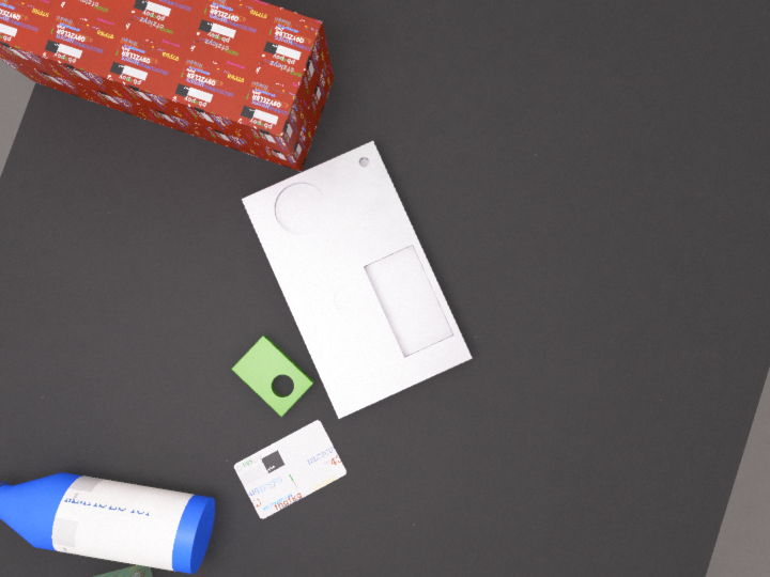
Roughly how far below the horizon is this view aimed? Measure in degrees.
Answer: 87°
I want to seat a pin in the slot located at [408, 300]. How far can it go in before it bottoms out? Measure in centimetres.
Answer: 1 cm
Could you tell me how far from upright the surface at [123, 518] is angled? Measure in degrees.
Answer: 64°
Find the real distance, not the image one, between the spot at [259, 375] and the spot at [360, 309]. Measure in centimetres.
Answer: 11 cm
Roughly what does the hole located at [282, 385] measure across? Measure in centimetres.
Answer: 2 cm
